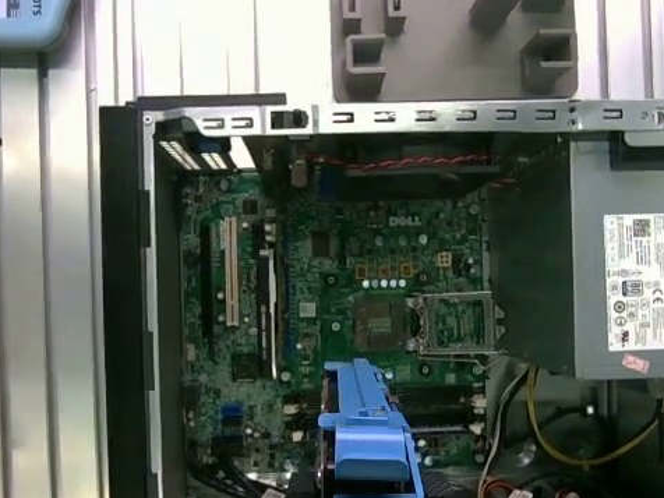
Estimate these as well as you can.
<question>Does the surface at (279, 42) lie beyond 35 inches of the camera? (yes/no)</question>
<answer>No</answer>
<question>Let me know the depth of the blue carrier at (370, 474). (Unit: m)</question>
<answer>Approximately 0.126 metres</answer>
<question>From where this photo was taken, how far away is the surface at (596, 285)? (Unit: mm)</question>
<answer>Approximately 314 millimetres</answer>
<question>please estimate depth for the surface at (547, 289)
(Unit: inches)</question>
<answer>Approximately 13.7 inches</answer>
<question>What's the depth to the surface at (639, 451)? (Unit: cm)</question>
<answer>Approximately 39.9 centimetres</answer>
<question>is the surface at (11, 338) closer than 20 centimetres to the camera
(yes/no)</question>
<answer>No</answer>
